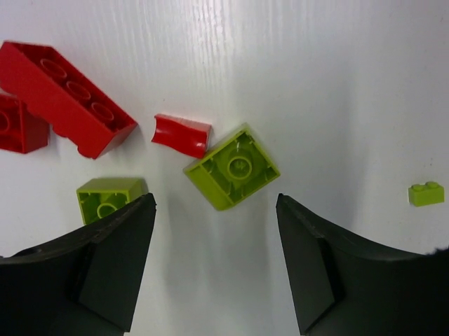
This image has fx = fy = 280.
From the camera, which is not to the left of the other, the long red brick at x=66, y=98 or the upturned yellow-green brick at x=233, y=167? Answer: the upturned yellow-green brick
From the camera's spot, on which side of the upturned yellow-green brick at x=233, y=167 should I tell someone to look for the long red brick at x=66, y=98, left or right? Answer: left
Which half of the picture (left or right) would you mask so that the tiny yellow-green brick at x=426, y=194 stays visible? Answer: left
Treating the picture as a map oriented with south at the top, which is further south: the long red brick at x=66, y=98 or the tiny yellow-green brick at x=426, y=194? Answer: the long red brick
